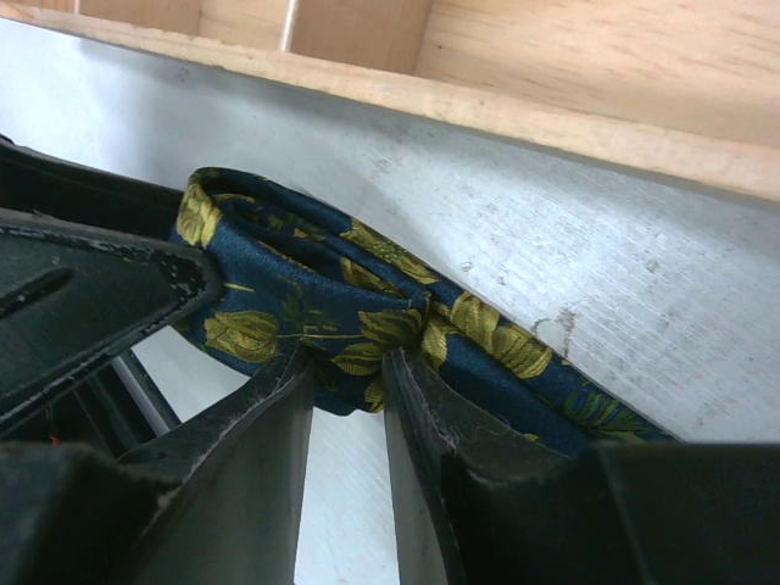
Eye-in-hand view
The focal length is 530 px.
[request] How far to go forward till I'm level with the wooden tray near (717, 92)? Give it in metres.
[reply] 0.015 metres
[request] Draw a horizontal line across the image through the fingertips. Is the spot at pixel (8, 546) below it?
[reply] yes
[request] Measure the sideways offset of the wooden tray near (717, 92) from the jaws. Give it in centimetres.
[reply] right: 7.4 centimetres
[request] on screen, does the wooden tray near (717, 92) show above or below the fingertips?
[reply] above
